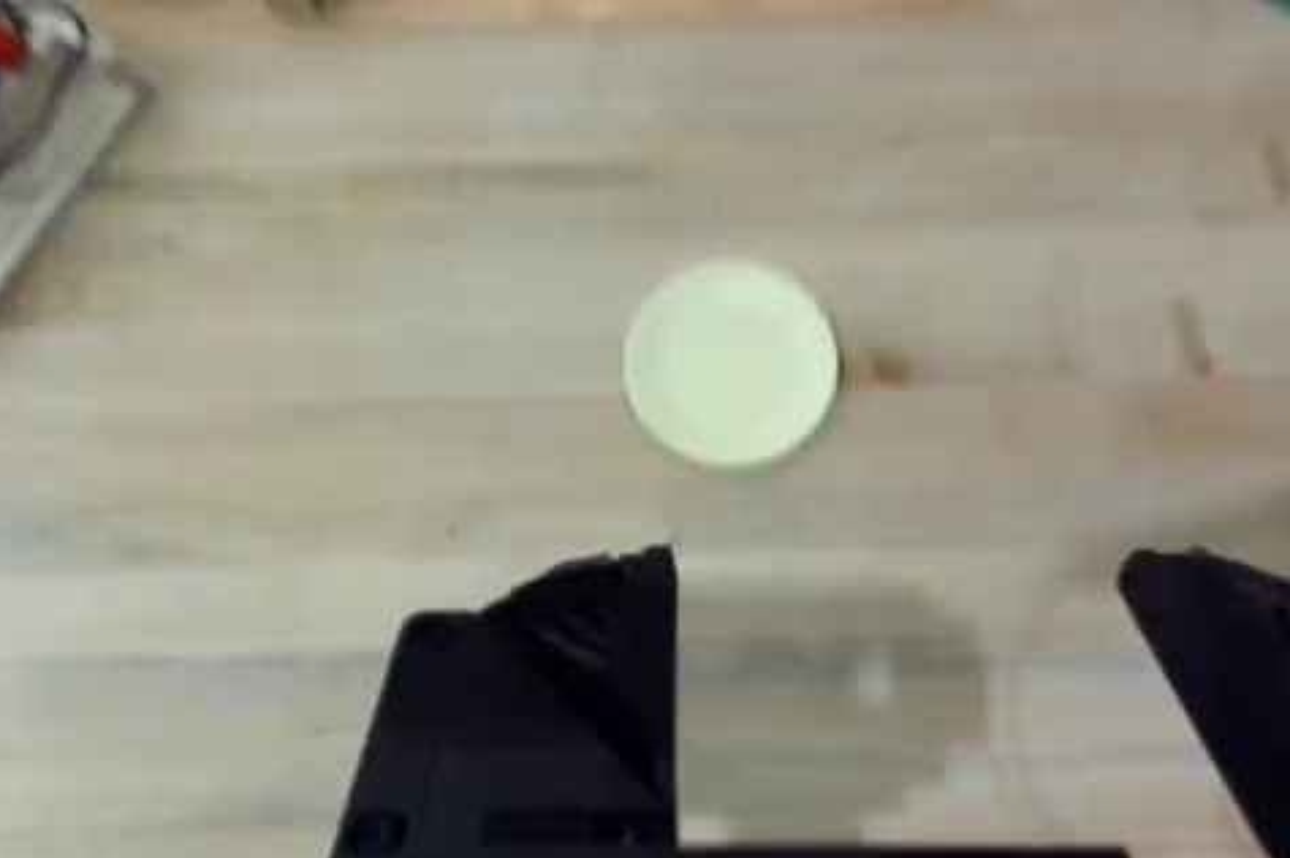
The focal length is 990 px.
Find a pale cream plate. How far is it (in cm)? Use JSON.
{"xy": [729, 365], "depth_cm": 54.1}
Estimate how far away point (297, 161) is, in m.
0.565
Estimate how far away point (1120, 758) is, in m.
0.512
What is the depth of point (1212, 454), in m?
0.533
